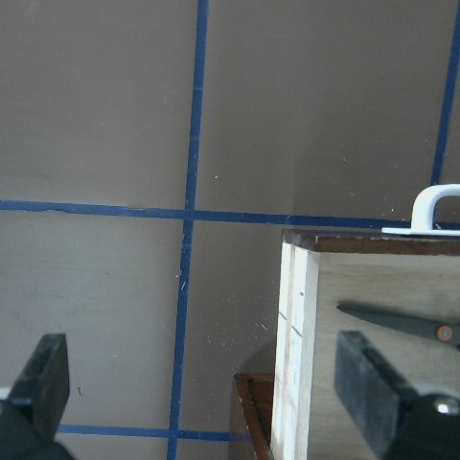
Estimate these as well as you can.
**How far is the scissors in front of your fingers, counting only the gripper's forward direction?
(A) 166mm
(B) 93mm**
(A)

**How far left or right should I steer the arm to line up with the scissors?
(A) 196mm to the left
(B) 196mm to the right**
(B)

